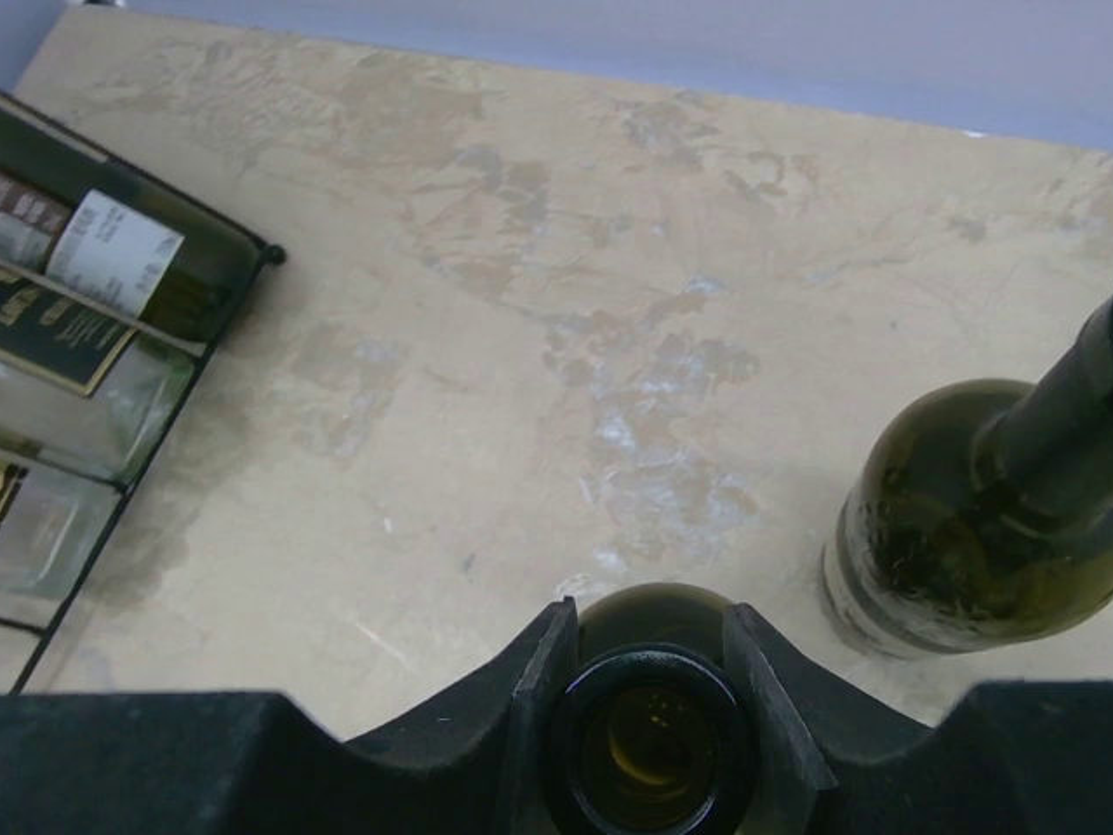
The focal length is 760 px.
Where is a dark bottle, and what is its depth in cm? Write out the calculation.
Pixel: (26, 192)
Opposite edges: (26, 266), (93, 147)
Size in pixels = sqrt((93 - 26)**2 + (266 - 147)**2) = 137 px
True size ~ 7.3 cm
Depth = focal length * true size / size in pixels = 760 * 7.3 / 137 = 40.5 cm
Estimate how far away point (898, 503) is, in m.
0.200
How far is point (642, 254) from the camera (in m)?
0.462
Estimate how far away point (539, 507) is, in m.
0.418
